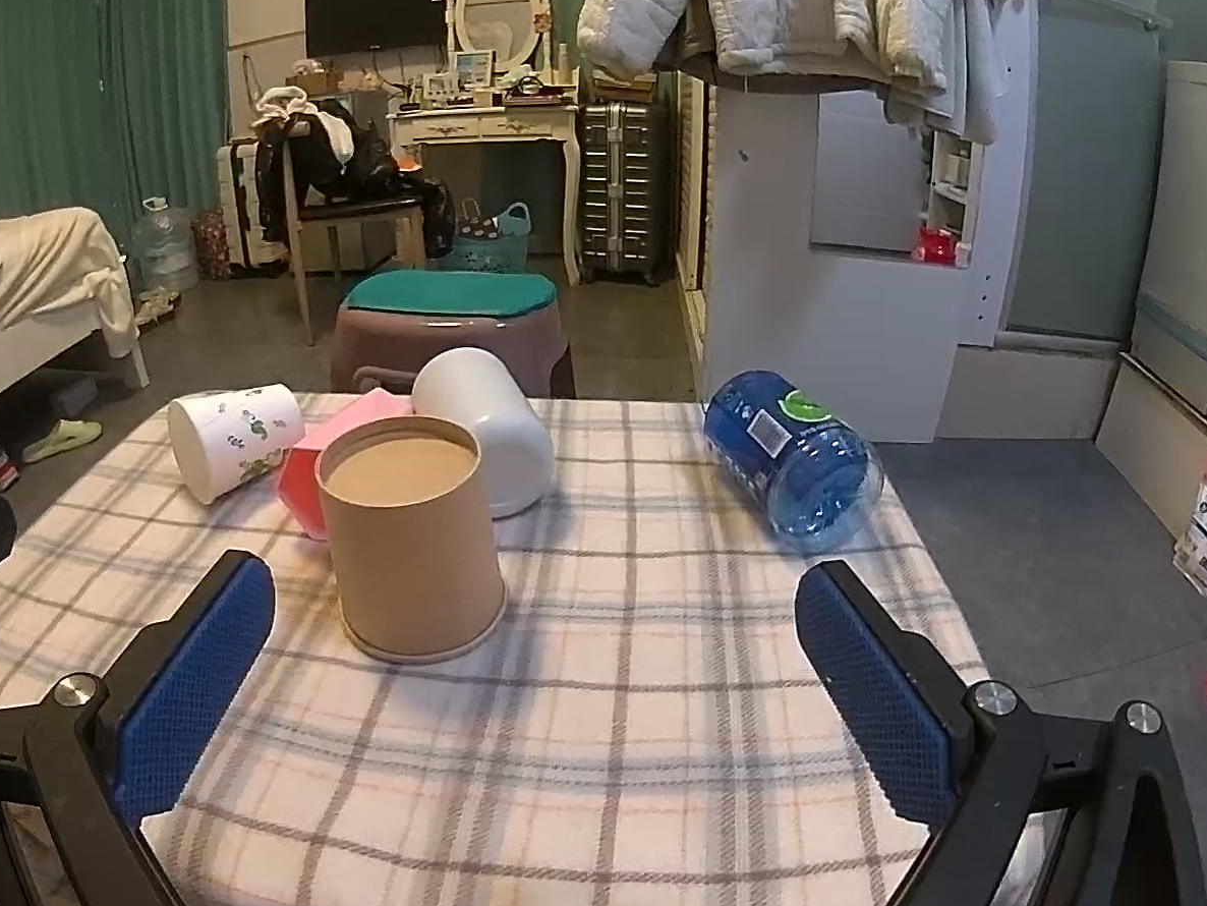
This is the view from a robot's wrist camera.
Depth reading at the tan cup (centimetres)?
24.0
3.8 cm wide hole, the tan cup pass or not
no
Camera distance of the blue plastic bottle (centimetres)?
30.5
